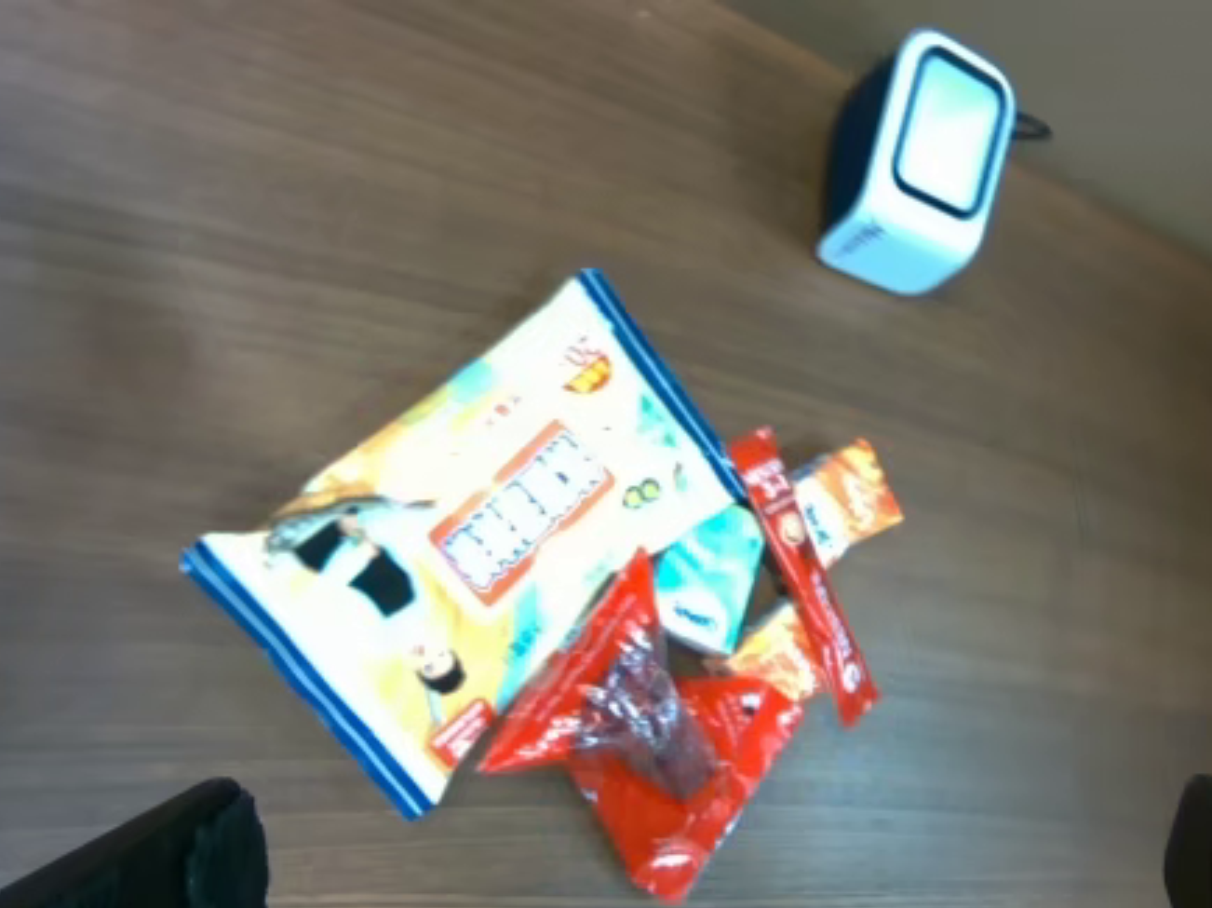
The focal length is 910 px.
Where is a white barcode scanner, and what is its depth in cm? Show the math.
Position in the image: (922, 135)
Endpoints: (832, 137), (995, 185)
Size in pixels = √((995 − 832)² + (185 − 137)²) = 170 px
Actual size ≈ 10.0 cm
Depth = focal length × actual size ÷ size in pixels = 910 × 10.0 ÷ 170 = 53.5 cm
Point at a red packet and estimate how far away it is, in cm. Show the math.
Position in the image: (847, 683)
Endpoints: (747, 437), (860, 713)
Size in pixels = √((860 − 747)² + (713 − 437)²) = 298 px
Actual size ≈ 15.4 cm
Depth = focal length × actual size ÷ size in pixels = 910 × 15.4 ÷ 298 = 47.0 cm
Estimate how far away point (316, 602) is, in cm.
34.2
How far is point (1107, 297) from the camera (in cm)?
68.9
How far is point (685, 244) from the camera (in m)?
0.500
